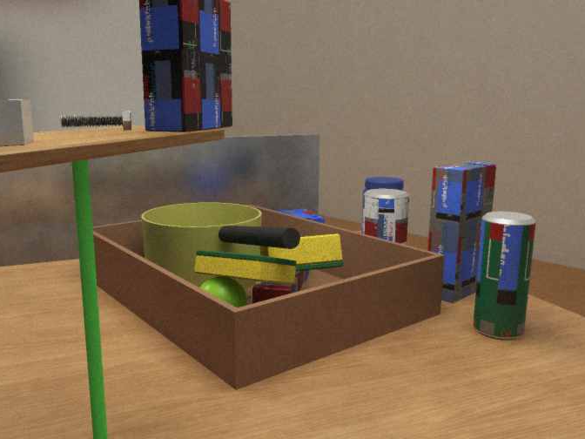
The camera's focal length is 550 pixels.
Where along the depth axis is the box seen at [186, 64], counting from the camera?
Approx. 33.8cm
Where along the depth axis is the surface at [447, 349], counting from the camera?
Approx. 58.7cm
Where along the depth axis is the pot seen at [185, 240], counting from the camera?
Approx. 70.0cm
